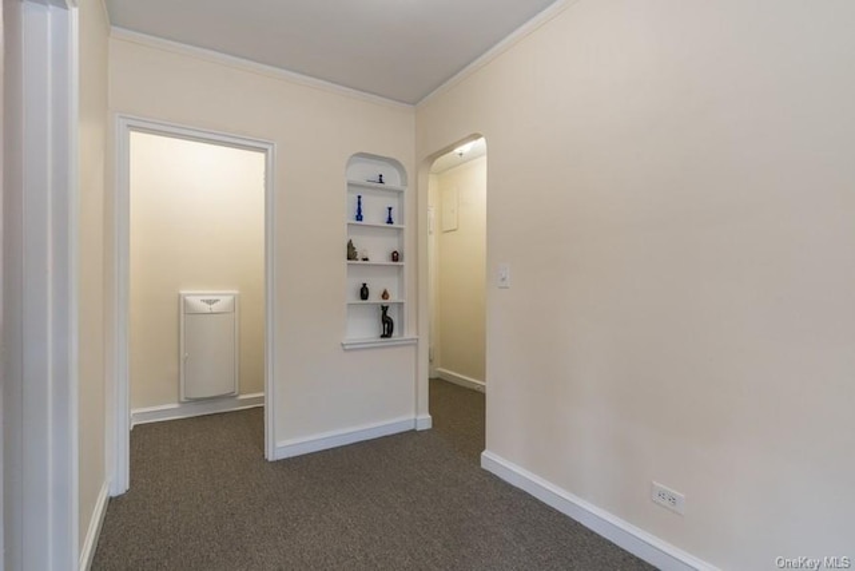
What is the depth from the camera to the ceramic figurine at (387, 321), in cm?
332.8
